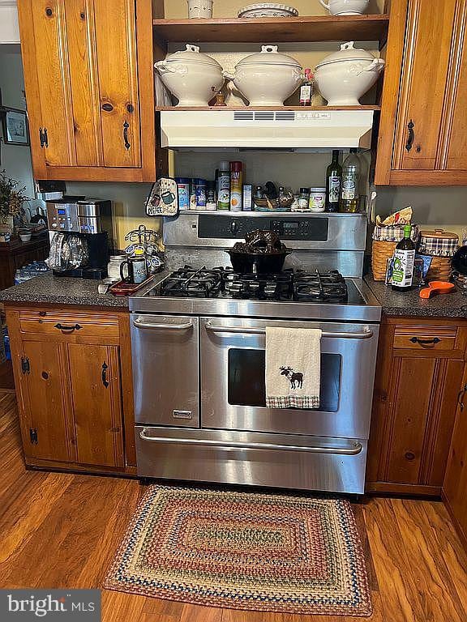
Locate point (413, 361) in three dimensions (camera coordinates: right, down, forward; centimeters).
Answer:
(74, 21, 203)

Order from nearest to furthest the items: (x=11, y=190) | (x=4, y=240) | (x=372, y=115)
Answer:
(x=372, y=115) < (x=4, y=240) < (x=11, y=190)

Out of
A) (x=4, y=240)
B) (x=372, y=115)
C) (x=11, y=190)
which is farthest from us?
(x=11, y=190)

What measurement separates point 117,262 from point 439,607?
1.91 m

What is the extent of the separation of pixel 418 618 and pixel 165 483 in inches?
45.8

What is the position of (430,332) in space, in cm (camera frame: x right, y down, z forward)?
(79, 9, 199)

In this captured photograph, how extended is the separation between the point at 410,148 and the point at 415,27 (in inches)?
18.3

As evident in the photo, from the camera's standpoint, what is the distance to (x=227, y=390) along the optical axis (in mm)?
2100

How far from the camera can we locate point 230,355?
2.06 m

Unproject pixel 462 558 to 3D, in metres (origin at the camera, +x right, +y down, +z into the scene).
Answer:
(0.88, 0.95, 1.90)

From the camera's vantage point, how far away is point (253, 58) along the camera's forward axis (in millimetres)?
2113

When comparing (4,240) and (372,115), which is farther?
(4,240)

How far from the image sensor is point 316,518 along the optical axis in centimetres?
209

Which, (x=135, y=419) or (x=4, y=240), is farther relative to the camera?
(x=4, y=240)

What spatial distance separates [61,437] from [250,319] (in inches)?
42.7

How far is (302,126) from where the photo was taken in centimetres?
214

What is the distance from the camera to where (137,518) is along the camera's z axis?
2072 millimetres

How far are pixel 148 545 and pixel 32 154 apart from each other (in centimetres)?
182

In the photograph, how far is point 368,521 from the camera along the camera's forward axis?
6.88 ft

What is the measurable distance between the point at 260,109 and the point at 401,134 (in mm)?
611

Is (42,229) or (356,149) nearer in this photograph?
(356,149)

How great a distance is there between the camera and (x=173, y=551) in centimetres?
190

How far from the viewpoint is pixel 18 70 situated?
500cm
